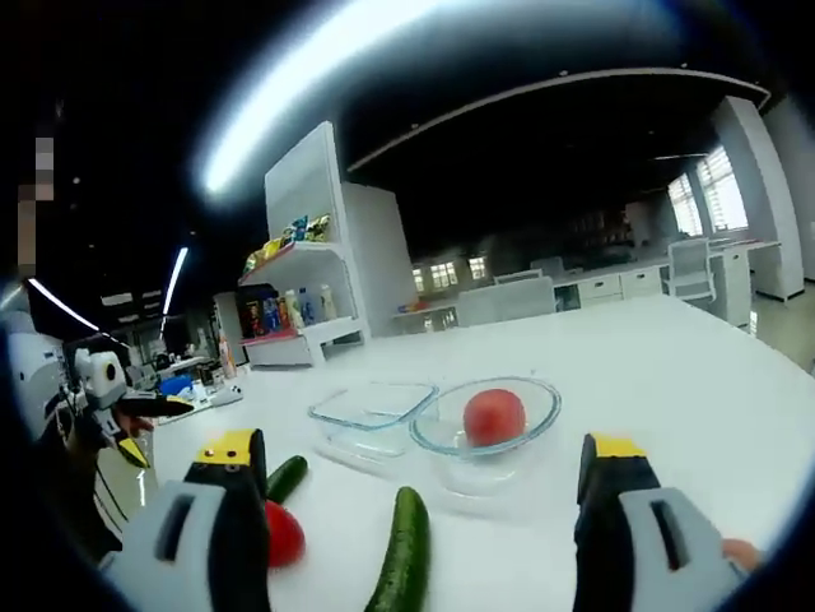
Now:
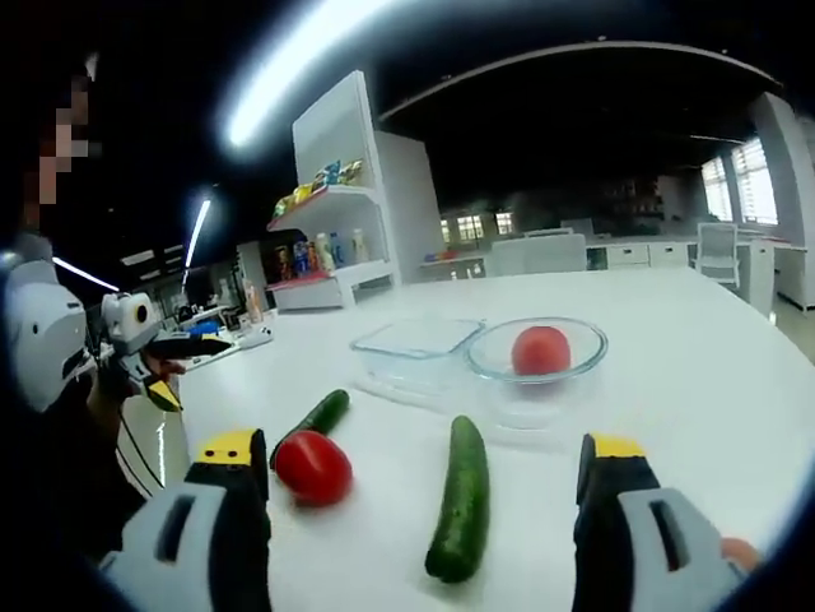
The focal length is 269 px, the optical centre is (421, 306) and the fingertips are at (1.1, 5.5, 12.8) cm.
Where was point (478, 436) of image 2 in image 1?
[421, 508]
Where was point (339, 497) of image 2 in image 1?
[291, 560]
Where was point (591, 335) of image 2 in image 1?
[545, 396]
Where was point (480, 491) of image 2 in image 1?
[419, 561]
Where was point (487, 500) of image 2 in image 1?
[427, 568]
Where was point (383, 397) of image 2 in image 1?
[339, 463]
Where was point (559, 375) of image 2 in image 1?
[509, 443]
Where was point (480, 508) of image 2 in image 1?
[418, 577]
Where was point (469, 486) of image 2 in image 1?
[405, 557]
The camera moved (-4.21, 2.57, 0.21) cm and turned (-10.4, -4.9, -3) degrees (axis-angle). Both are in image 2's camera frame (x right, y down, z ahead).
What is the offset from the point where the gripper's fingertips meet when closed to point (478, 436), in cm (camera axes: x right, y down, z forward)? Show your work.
Same point in image 1: (421, 508)
Lens distortion: too large to triangulate
Depth ≈ 20.9 cm
Right of the camera ≈ 4.8 cm
Down from the camera ≈ 11.3 cm
From the fingertips = (right, down, depth) - fingertips = (4.8, 11.3, 20.9) - (1.1, 5.5, 12.8) = (3.7, 5.8, 8.1) cm
Between the fingers? no
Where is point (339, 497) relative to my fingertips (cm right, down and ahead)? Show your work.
Same point in image 1: (291, 560)
Lens distortion: too large to triangulate
Depth ≈ 18.0 cm
Right of the camera ≈ -7.1 cm
Down from the camera ≈ 16.5 cm
From the fingertips = (right, down, depth) - fingertips = (-7.1, 16.5, 18.0) - (1.1, 5.5, 12.8) = (-8.2, 11.0, 5.2) cm
Between the fingers? no
